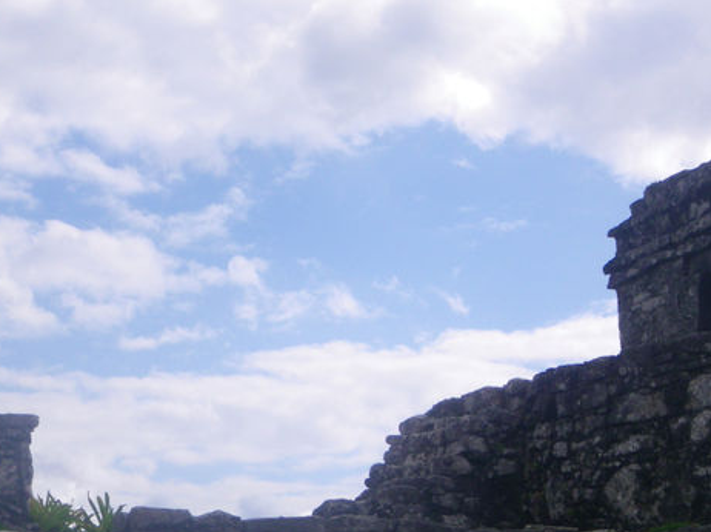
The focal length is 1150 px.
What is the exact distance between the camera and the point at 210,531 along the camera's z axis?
9715mm

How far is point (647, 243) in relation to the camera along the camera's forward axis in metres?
15.3

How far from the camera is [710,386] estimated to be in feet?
36.1

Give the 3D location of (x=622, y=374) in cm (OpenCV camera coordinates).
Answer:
(276, 113, 1186)

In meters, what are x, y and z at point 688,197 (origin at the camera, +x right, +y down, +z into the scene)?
(4.24, -0.86, 14.82)

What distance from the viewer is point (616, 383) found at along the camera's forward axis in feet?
39.1

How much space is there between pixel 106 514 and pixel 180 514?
30.1 feet

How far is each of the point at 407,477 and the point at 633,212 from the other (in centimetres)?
509

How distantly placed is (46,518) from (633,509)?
1075cm

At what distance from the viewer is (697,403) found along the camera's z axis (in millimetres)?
11069

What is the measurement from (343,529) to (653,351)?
3.83 m

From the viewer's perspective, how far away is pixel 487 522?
1287 centimetres

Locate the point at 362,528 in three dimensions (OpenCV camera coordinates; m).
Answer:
(0.06, 2.31, 9.96)

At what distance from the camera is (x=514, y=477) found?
43.1 feet

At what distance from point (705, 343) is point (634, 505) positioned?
178 cm

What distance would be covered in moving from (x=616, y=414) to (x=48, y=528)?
34.4 ft

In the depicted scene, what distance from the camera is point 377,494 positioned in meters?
12.7

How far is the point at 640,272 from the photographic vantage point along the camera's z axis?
15328mm
